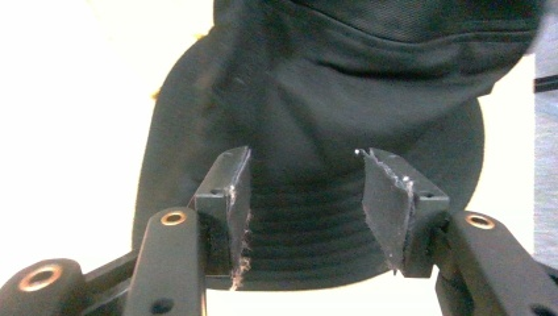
Of the spot at (421, 212) and the spot at (48, 48), the more distant from the viewpoint is the spot at (48, 48).
Of the spot at (332, 283) and the spot at (67, 133), the more distant from the viewpoint is the spot at (67, 133).
Of the spot at (53, 23) and the spot at (213, 204), the more distant from the viewpoint is the spot at (53, 23).
In this image, the depth of the spot at (20, 70) is roughly 23.3 centimeters.
The actual distance between the spot at (48, 48) and the spot at (421, 212) is close to 31.5 centimeters.
Between the spot at (53, 23) and the spot at (332, 283), the distance is 32.7 centimeters.
